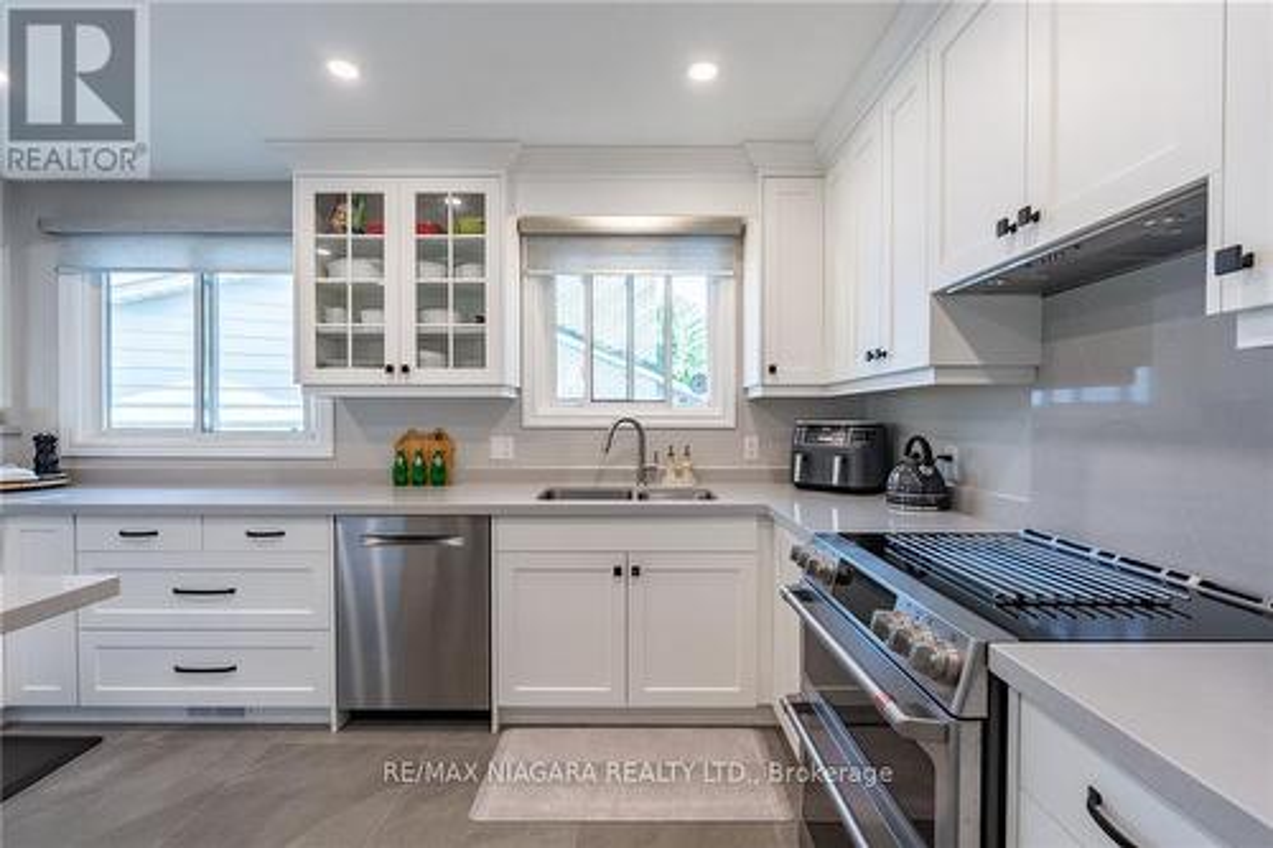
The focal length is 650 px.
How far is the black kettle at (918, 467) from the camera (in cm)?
221.7
